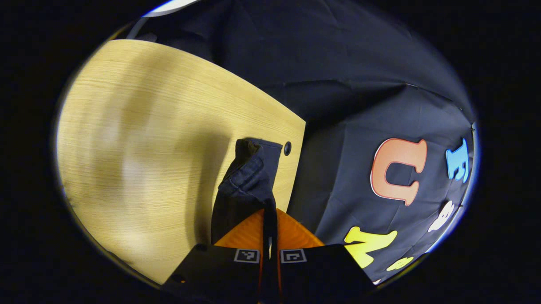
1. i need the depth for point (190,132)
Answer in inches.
Around 8.2 in
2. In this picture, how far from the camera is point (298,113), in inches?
Around 25.8 in
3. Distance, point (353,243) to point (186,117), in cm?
Around 80.2 cm
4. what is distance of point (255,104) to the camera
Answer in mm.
Around 323 mm
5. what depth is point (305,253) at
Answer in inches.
Around 2.4 in
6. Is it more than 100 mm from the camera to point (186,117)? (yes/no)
Yes
